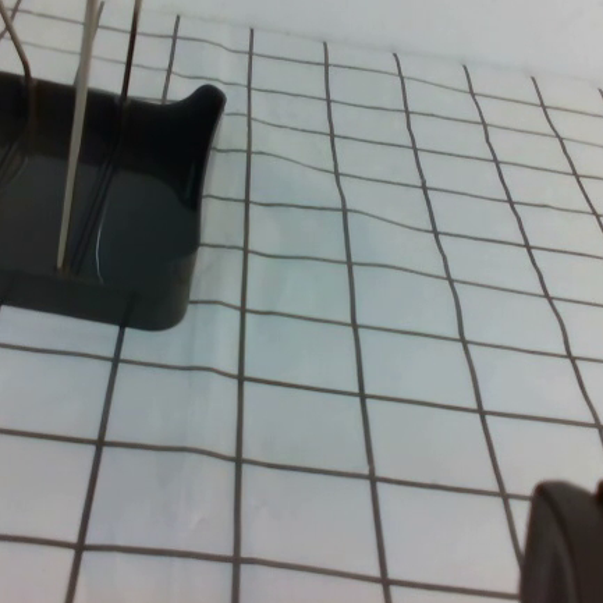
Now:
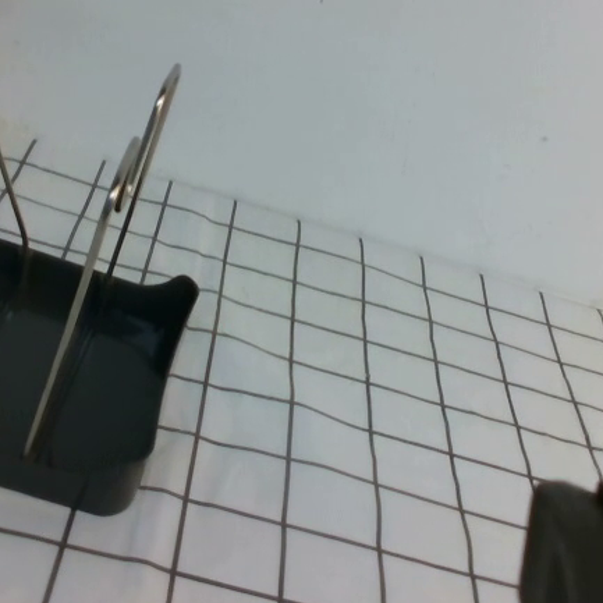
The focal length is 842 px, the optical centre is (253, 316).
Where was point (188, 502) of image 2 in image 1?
[246, 311]
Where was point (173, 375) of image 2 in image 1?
[209, 196]
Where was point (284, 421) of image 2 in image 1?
[339, 228]
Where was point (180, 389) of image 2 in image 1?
[219, 208]
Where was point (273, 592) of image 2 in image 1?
[353, 389]
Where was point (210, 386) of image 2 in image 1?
[253, 203]
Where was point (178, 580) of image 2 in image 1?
[248, 384]
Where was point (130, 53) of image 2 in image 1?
out of view
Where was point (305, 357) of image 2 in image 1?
[352, 168]
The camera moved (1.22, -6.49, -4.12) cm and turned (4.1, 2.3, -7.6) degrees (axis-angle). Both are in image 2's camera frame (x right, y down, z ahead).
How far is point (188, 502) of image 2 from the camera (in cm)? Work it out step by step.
In image 1: (246, 311)
Lens distortion: small
Corrected for the turn = (246, 311) rotated by (-4.1, -2.3, 7.6) degrees = (209, 368)
Shift in y = 368 - 502 = -134 px
Pixels from centre = 368 - 316 = 52 px
Depth = (focal length * move down - pixels from centre * move ahead) / shift = (842 * (-6.49) - 52 * (-4.12)) / (-134) = (-5464.58 - (-214.24)) / (-134) = -5250.34 / (-134) = 39.2 cm
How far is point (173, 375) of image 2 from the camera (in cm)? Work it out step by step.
In image 1: (209, 196)
Lens distortion: small
Corrected for the turn = (209, 196) rotated by (-4.1, -2.3, 7.6) degrees = (188, 250)
Shift in y = 250 - 375 = -125 px
Pixels from centre = 250 - 316 = -66 px
Depth = (focal length * move down - pixels from centre * move ahead) / shift = (842 * (-6.49) - (-66) * (-4.12)) / (-125) = (-5464.58 - 271.92) / (-125) = -5736.5 / (-125) = 45.9 cm
